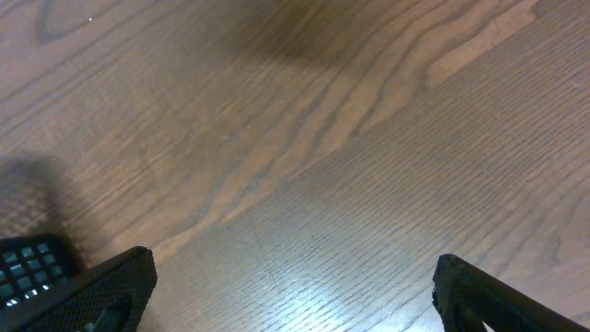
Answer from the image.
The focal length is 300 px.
### Please tell me the depth of the spot at pixel (226, 242) as seen from the camera. Report lengths in cm. No need to be exact. Write numbers in words.
twenty-eight centimetres

### Estimate the distance between the camera and the spot at pixel (189, 152). Report lengths in cm. No need to be exact. Write numbers in words.
twenty-eight centimetres

### how far apart the spot at pixel (189, 152) and the spot at pixel (83, 51)
Report lengths in cm. No need to be exact. Write numbers in words.
fifteen centimetres

### How far from the camera would you say the spot at pixel (270, 163) is (cm)? No need to be exact. Write numbers in words.
twenty-seven centimetres

### What depth would a depth sensor at the camera report for the spot at pixel (318, 77) (cm)? No need to be exact. Write numbers in words.
twenty-seven centimetres

